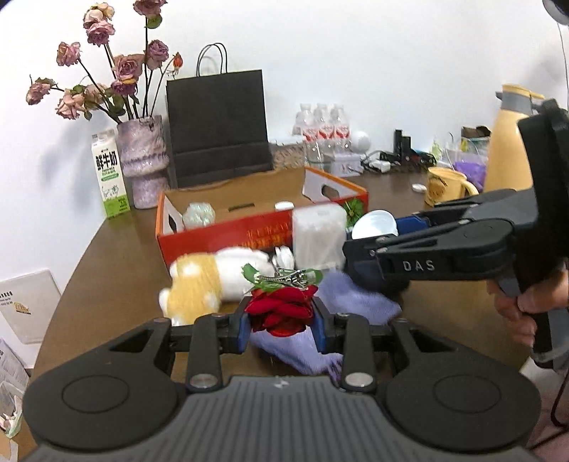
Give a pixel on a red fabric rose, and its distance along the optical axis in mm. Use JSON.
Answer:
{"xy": [281, 311], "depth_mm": 124}

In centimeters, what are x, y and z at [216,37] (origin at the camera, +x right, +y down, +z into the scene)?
(-19.4, -58.9, 60.0)

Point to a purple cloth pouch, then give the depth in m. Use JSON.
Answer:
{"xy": [355, 302], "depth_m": 0.263}

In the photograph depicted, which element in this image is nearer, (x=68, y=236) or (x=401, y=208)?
(x=401, y=208)

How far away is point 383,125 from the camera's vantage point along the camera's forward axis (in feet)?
2.96

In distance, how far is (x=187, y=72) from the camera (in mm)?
623

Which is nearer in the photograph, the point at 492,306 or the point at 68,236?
the point at 492,306

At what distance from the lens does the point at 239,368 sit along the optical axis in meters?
0.22

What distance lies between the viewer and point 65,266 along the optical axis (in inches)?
27.73

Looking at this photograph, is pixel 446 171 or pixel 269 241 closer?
pixel 269 241

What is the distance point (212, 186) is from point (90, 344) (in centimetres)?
38.9

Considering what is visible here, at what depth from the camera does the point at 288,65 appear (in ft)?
2.32

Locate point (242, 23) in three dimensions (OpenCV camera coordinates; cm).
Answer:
(-12.1, -64.8, 60.0)

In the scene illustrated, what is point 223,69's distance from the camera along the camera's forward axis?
2.147 feet

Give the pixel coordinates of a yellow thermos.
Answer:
(512, 142)

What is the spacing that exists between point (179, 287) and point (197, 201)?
32.4 centimetres

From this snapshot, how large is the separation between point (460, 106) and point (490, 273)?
1366 millimetres

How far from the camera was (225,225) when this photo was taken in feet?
1.11

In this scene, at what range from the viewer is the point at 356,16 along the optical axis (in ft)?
2.23

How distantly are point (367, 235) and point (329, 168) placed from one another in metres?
0.58
